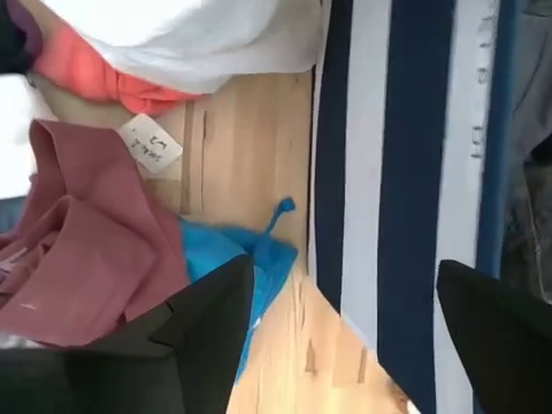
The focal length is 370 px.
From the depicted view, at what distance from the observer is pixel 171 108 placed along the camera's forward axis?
339 millimetres

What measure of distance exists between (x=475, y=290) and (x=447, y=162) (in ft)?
0.312

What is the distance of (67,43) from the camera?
0.286 metres

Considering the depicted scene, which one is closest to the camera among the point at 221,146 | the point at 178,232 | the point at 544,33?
the point at 544,33

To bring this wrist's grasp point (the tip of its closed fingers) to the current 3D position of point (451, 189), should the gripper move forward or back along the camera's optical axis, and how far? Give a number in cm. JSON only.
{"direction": "forward", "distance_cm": 5.3}

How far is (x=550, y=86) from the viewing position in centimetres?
22.2

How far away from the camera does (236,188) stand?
36.5cm

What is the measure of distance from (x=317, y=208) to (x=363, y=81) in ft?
0.437

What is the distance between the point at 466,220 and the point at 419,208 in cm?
3.8

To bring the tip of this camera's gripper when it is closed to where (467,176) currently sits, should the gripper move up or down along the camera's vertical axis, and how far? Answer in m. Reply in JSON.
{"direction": "up", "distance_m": 0.032}

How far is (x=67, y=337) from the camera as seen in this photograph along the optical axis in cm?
26.3

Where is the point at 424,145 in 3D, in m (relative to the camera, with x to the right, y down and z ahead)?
(0.075, -0.031, 0.182)

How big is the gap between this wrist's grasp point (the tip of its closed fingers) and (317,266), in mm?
257

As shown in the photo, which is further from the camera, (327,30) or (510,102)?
(327,30)

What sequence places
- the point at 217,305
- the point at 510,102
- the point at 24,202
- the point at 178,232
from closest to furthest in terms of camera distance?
the point at 217,305
the point at 510,102
the point at 24,202
the point at 178,232

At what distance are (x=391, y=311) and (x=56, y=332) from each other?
0.217 m

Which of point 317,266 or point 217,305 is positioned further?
point 317,266

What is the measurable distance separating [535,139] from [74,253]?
1.016 feet

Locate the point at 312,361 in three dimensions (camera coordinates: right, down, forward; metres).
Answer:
(0.041, 0.171, 0.409)

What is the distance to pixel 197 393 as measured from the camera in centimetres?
6.9

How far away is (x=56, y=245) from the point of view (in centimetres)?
23.9

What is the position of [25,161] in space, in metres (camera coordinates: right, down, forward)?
(-0.162, -0.030, 0.259)

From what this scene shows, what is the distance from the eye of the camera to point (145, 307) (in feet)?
0.939

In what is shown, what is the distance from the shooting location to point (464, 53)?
6.00 inches

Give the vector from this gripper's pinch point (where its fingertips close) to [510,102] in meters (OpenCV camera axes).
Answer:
(0.065, -0.058, 0.022)

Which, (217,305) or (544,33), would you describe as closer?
(217,305)

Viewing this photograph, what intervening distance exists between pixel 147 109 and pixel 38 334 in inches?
6.93
